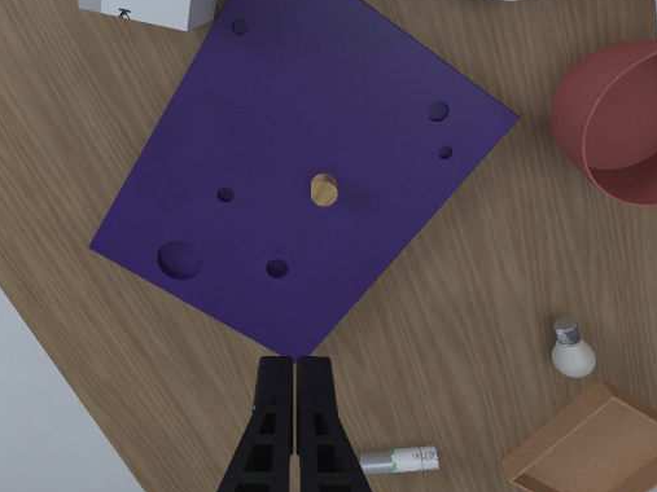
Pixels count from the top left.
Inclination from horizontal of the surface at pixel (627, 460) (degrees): 0
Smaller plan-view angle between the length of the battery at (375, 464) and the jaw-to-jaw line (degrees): 10
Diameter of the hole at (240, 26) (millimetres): 7
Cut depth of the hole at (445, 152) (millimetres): 5
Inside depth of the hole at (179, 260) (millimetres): 7
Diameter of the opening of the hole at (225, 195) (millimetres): 9
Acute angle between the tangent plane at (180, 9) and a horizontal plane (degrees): 0
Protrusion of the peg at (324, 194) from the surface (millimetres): 11
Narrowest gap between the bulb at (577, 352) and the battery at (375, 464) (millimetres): 96
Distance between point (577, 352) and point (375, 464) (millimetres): 146
